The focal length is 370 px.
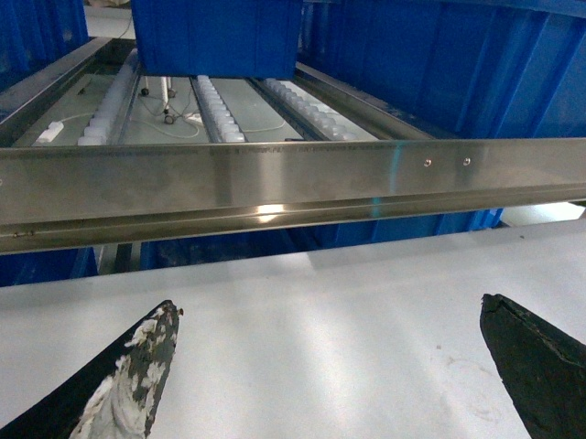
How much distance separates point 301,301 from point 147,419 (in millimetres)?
348

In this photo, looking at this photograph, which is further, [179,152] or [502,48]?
[502,48]

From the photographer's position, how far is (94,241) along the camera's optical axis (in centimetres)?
34.0

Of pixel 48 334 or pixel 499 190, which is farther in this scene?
pixel 499 190

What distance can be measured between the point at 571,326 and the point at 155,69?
31.90 inches

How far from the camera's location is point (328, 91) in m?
0.683

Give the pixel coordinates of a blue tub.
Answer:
(217, 37)

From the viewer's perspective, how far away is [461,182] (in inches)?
17.64

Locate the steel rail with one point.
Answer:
[293,178]

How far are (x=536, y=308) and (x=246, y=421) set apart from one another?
0.394 m

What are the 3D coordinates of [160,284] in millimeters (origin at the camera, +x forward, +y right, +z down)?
(416, -158, 63)

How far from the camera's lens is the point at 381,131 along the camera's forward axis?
1.731 ft

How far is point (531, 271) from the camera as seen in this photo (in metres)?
0.539

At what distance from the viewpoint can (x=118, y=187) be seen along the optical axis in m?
0.316

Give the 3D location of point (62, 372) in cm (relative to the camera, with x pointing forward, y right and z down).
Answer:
(32.8, -21.3, 12.8)

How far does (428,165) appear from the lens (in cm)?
41.4

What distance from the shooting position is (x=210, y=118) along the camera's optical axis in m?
0.549

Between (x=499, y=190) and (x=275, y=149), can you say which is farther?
(x=499, y=190)

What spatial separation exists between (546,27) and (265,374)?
0.465 metres
